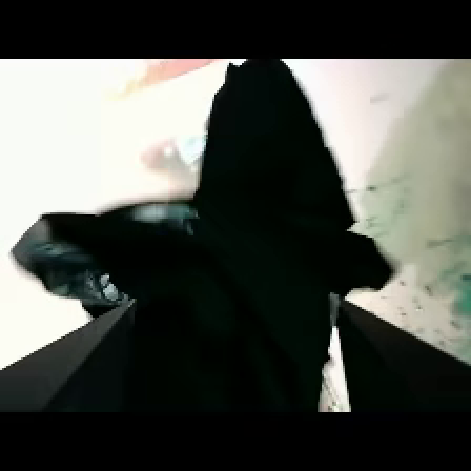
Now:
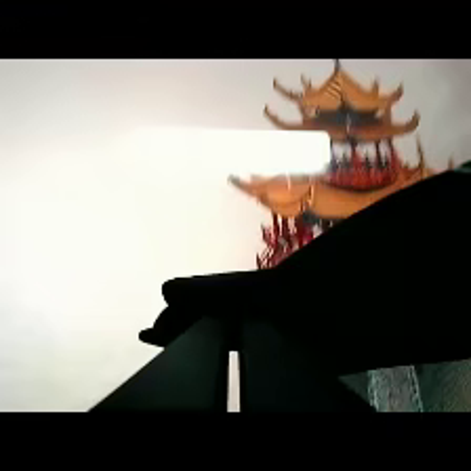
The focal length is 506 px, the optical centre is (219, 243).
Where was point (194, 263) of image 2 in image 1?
[54, 304]
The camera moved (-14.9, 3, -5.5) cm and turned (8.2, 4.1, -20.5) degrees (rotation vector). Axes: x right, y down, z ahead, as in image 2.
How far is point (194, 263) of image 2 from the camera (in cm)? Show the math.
Same point in image 1: (54, 304)
Lens distortion: small
Without the rotation = (54, 304) rotated by (-8.2, -4.1, 20.5) degrees = (-15, 308)
Disparity in x = -15 - 194 = -209 px
Pixels from centre = -15 - 219 = -234 px
Depth = (focal length · move right - pixels from centre · move ahead) / disparity = (506 · (-14.9) - (-234) · (-5.5)) / (-209) = (-7539.4 - 1287) / (-209) = -8826.4 / (-209) = 42.2 cm
